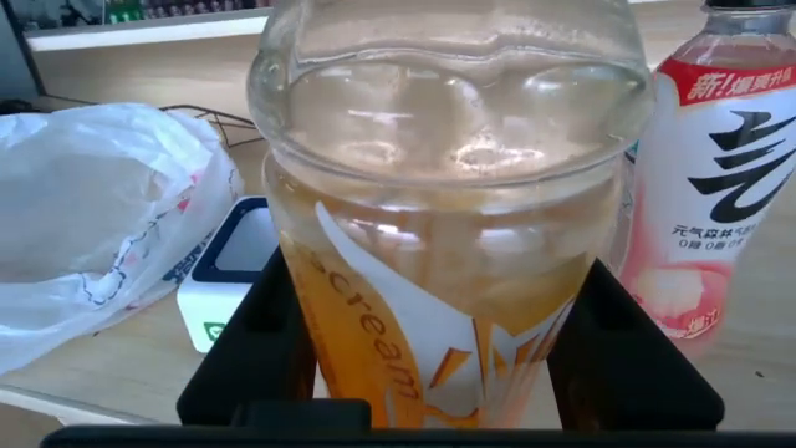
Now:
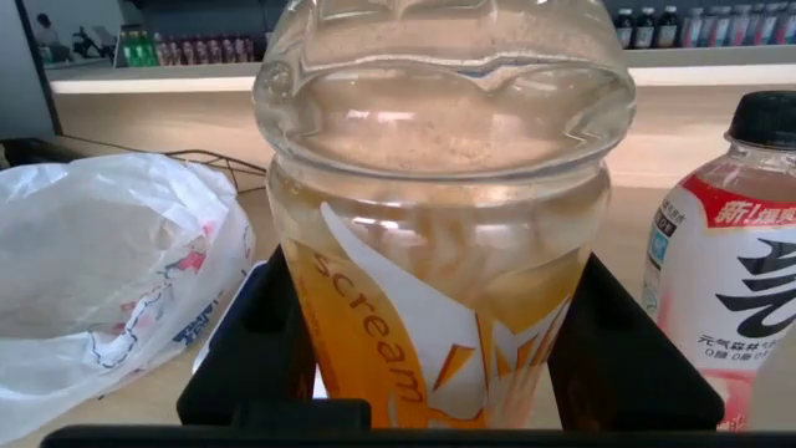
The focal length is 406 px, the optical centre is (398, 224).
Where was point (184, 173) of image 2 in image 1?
[167, 122]
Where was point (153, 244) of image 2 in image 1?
[143, 196]
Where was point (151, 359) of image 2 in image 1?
[142, 296]
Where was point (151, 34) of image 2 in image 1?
[136, 1]
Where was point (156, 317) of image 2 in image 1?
[142, 255]
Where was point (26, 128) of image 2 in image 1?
[8, 88]
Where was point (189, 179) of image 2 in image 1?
[173, 128]
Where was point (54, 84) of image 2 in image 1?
[31, 41]
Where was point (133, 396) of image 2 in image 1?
[126, 333]
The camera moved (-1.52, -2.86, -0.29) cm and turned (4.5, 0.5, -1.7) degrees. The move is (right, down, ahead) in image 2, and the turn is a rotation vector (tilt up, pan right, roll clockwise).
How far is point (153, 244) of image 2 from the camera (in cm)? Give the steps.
Match in image 1: (143, 196)
Lens distortion: small
Corrected for the turn = (143, 196) rotated by (-4.5, -0.5, 1.7) degrees = (139, 220)
Parallax in y = 220 - 244 = -24 px
Pixels from centre = 220 - 224 = -4 px
Depth = (focal length * move down - pixels from centre * move ahead) / parallax = (406 * (-2.86) - (-4) * (-0.29)) / (-24) = (-1161.16 - 1.16) / (-24) = -1162.32 / (-24) = 48.4 cm
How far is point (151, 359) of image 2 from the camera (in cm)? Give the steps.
Match in image 1: (142, 296)
Lens distortion: small
Corrected for the turn = (142, 296) rotated by (-4.5, -0.5, 1.7) degrees = (130, 322)
Parallax in y = 322 - 359 = -37 px
Pixels from centre = 322 - 224 = 98 px
Depth = (focal length * move down - pixels from centre * move ahead) / parallax = (406 * (-2.86) - 98 * (-0.29)) / (-37) = (-1161.16 - (-28.42)) / (-37) = -1132.74 / (-37) = 30.6 cm
